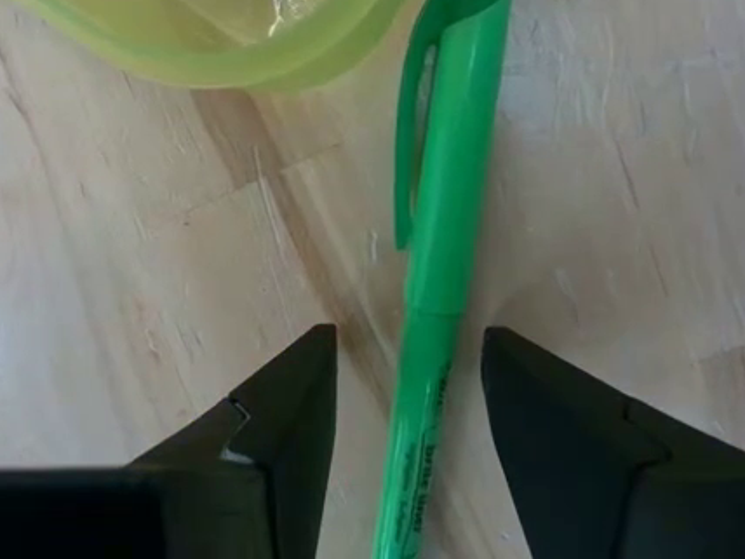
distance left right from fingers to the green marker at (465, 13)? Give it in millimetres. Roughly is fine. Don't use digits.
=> Seven millimetres to the right
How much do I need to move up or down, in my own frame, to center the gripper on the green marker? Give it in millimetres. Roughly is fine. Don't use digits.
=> Sixty-one millimetres up
